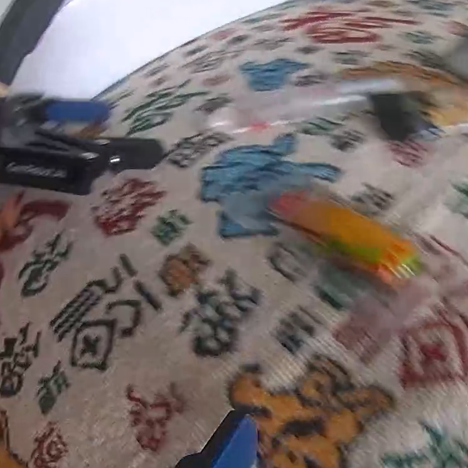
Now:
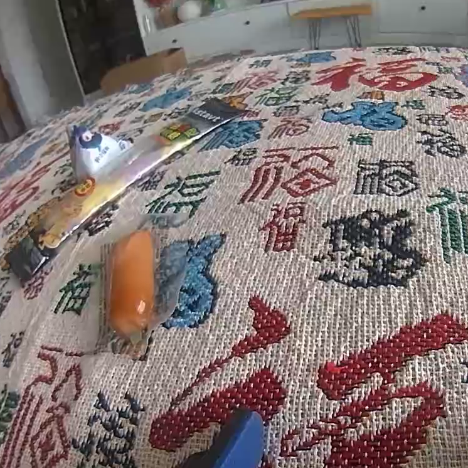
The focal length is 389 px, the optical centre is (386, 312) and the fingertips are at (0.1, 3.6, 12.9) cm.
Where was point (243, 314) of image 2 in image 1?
out of view
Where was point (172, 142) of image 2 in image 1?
out of view
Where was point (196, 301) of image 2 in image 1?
out of view
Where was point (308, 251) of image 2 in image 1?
out of view
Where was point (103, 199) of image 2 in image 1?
out of view
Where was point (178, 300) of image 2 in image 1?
out of view
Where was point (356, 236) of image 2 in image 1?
out of view
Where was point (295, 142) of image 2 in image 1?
out of view
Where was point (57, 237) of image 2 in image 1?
[446, 122]
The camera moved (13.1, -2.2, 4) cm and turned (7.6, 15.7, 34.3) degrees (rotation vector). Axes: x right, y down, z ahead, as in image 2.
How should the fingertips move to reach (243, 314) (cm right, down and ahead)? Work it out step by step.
In image 1: out of view, so can't triangulate
Estimated depth ≈ 14.8 cm
Right of the camera ≈ -5.7 cm
Down from the camera ≈ 0.1 cm
Offset = (right, down, depth) − fingertips = (-5.7, 0.1, 14.8) − (0.1, 3.6, 12.9) = (-5.8, -3.5, 1.9) cm
Between the fingers? no
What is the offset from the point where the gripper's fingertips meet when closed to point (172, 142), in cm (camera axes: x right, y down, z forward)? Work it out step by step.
In image 1: out of view, so can't triangulate
Estimated depth ≈ 23.7 cm
Right of the camera ≈ -15.9 cm
Down from the camera ≈ -12.6 cm
Offset = (right, down, depth) − fingertips = (-15.9, -12.6, 23.7) − (0.1, 3.6, 12.9) = (-16.0, -16.2, 10.8) cm
Between the fingers? no
